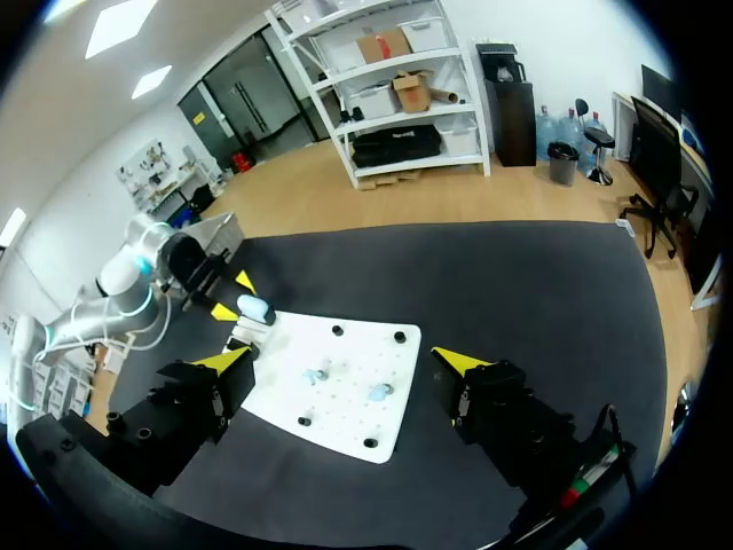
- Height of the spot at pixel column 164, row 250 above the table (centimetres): 17.4
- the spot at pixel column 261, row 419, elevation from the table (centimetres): 0.0
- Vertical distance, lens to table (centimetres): 26.1
